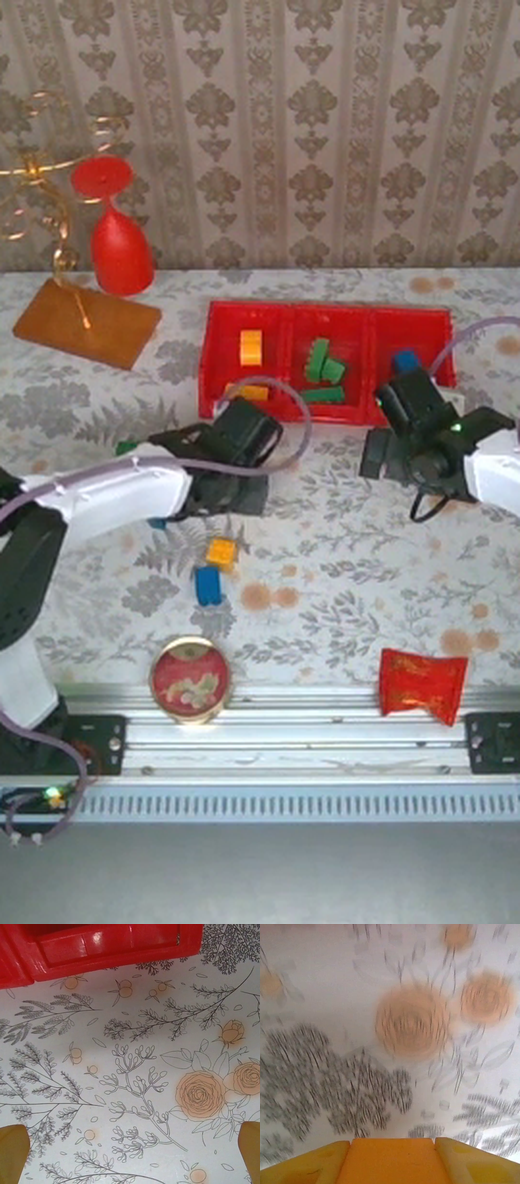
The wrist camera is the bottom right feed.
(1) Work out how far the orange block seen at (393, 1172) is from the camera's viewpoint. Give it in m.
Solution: 0.072 m or so.
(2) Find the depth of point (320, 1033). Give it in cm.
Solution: Its depth is about 13.0 cm.
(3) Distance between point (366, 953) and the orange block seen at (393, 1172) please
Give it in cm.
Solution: Close to 10.9 cm.
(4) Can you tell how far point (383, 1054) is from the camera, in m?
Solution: Approximately 0.130 m.
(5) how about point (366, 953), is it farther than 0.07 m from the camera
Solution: Yes.
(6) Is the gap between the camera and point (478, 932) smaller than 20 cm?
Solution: Yes.
